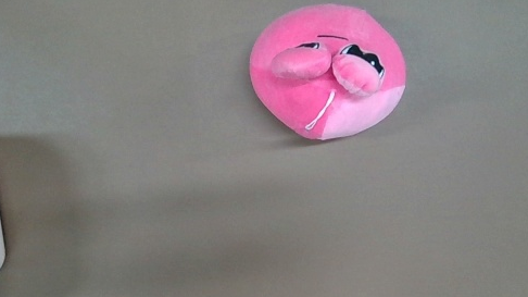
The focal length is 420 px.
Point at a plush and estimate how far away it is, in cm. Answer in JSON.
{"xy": [326, 65], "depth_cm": 40.9}
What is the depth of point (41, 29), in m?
0.577
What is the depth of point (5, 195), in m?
0.626
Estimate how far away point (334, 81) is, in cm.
44.0
